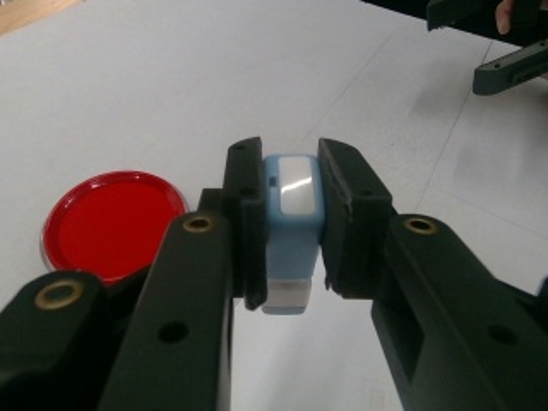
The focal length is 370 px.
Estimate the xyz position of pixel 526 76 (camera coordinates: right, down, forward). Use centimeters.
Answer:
(15.9, -8.1, 23.6)

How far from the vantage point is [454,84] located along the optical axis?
341 mm

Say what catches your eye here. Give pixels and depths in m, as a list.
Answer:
- small blue-and-white block (290, 223): 0.096 m
- red dish (113, 225): 0.203 m

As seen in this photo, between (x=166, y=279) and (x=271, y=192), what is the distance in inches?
1.77

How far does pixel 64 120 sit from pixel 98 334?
0.26m

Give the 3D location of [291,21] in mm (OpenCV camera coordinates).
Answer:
(19, -194, 391)

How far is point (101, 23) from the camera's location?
357 millimetres

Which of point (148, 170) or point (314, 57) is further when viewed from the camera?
point (314, 57)

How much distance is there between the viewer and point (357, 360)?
181mm

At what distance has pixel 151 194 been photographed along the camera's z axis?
0.712 ft

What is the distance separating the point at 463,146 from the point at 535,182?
0.178ft

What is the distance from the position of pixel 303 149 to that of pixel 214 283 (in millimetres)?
217

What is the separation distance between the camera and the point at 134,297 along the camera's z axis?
0.07m

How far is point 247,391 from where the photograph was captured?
168 mm

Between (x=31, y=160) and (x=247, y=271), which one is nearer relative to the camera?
(x=247, y=271)

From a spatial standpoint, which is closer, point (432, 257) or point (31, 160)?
point (432, 257)

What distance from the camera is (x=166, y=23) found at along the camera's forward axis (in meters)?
0.37

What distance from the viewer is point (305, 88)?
0.32 metres
